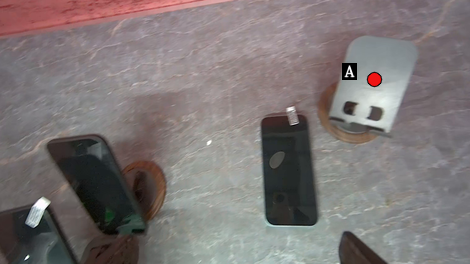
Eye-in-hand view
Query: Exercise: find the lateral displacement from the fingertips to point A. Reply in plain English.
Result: The arm's lateral step to align the jaws with point A is 16.4 cm right.
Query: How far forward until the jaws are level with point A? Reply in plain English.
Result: Depth-wise, along the approach, point A lies in front of the fingers by 17.3 cm.
